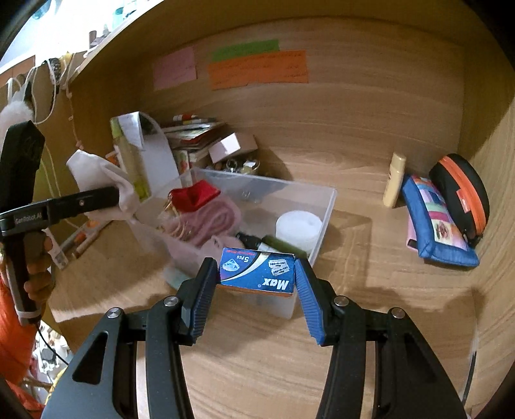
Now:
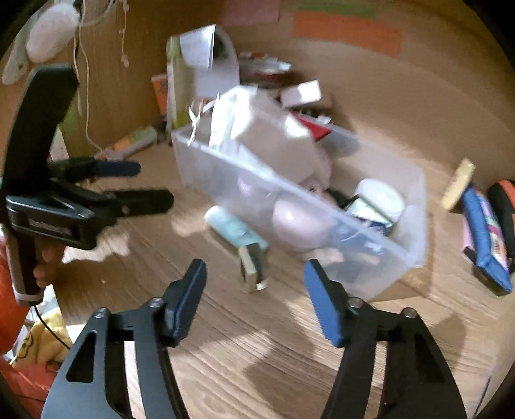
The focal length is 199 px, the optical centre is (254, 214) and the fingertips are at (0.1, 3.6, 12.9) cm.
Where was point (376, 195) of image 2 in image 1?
[293, 226]
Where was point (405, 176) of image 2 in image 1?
[320, 199]
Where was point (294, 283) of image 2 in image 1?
[236, 316]
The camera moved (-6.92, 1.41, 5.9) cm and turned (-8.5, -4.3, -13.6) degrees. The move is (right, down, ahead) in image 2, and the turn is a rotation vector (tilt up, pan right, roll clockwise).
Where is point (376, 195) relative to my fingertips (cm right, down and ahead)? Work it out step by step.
In image 1: (293, 226)
Lens distortion: too large to triangulate
Depth ~ 20.0 cm
Right of the camera ~ 14.2 cm
Down from the camera ~ -2.3 cm
From the fingertips = (right, down, depth) - fingertips = (14.2, -2.3, 20.0) - (0.1, 3.6, 12.9) = (14.1, -5.9, 7.1) cm
Between the fingers? no
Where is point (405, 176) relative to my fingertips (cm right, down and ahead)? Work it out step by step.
In image 1: (320, 199)
Lens distortion: too large to triangulate
Depth ~ 19.2 cm
Right of the camera ~ 18.8 cm
Down from the camera ~ -4.8 cm
From the fingertips = (right, down, depth) - fingertips = (18.8, -4.8, 19.2) - (0.1, 3.6, 12.9) = (18.7, -8.4, 6.3) cm
Between the fingers? no
